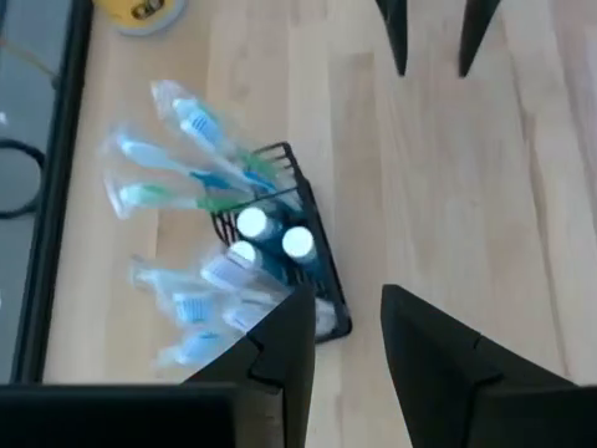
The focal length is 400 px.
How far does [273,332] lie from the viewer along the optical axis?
0.249ft

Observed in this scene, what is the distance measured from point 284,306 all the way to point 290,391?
2.7 centimetres

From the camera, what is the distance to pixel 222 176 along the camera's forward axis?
0.29 metres

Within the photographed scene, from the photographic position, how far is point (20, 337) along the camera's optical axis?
1.320 ft

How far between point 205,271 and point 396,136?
27.5 cm

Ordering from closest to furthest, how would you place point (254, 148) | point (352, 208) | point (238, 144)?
1. point (238, 144)
2. point (352, 208)
3. point (254, 148)

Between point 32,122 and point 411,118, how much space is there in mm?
1647

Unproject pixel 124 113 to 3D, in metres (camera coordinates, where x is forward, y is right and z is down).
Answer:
(0.471, -0.201, -0.128)

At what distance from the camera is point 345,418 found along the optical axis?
1.149ft

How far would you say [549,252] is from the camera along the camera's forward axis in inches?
14.03

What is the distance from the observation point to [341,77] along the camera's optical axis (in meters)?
0.44

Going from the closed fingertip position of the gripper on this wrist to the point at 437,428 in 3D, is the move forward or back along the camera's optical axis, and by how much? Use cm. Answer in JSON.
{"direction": "back", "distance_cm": 3.9}

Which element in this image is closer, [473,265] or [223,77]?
[473,265]

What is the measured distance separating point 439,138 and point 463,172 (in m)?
0.04

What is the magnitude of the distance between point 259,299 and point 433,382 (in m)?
0.18

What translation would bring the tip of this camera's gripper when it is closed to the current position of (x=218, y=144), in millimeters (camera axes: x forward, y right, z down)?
(137, -61, -68)

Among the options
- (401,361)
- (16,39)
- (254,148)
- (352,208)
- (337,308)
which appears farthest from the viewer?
(16,39)

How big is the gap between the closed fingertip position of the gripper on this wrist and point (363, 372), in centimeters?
27.7

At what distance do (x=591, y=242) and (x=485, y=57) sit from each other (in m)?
0.21

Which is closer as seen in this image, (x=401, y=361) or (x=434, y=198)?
(x=401, y=361)

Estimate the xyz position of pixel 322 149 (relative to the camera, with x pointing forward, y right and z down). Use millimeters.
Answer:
(418, 25, -77)

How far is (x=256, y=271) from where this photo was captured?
0.29 meters

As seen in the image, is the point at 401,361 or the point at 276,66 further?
the point at 276,66

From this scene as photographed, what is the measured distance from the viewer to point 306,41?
1.491 ft

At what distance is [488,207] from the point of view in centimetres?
37.5

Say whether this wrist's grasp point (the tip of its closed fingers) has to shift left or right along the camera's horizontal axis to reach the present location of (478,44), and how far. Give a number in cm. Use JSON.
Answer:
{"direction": "right", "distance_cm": 10.2}

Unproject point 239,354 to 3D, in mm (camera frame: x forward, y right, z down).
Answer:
(68, -10, 22)
